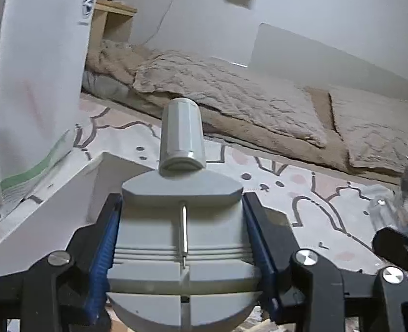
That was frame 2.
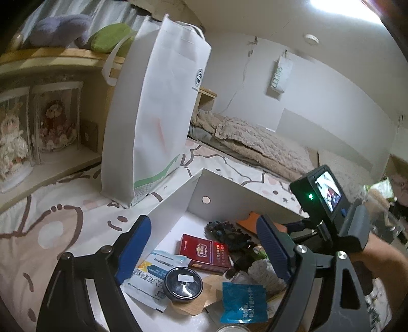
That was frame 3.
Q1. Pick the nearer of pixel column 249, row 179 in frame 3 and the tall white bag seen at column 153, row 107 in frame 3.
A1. The tall white bag seen at column 153, row 107 in frame 3

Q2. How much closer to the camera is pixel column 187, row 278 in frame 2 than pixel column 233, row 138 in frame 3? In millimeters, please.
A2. 723mm

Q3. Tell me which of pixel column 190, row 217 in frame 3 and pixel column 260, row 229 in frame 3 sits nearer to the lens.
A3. Pixel column 260, row 229 in frame 3

